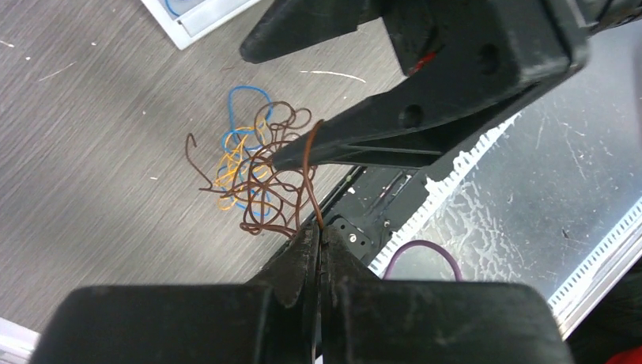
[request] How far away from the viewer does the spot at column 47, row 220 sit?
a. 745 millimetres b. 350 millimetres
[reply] b
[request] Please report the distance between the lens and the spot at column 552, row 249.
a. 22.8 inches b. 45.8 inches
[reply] a
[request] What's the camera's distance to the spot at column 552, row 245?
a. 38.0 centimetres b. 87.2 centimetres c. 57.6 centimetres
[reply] c
